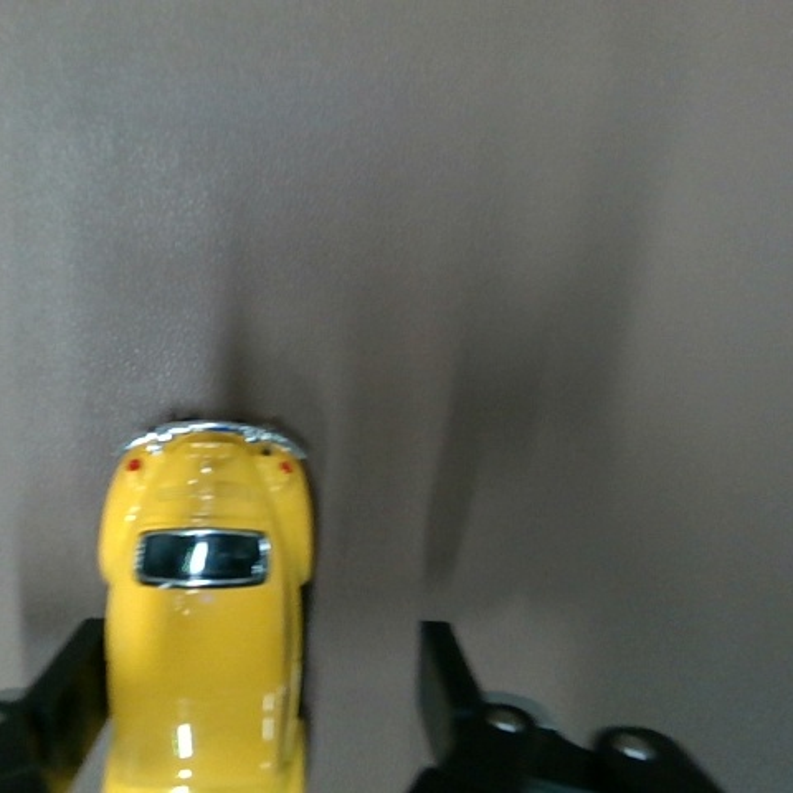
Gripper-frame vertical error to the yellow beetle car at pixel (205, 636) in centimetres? Up by 2.2cm.
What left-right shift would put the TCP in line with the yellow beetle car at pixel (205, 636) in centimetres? Left by 0.9cm.
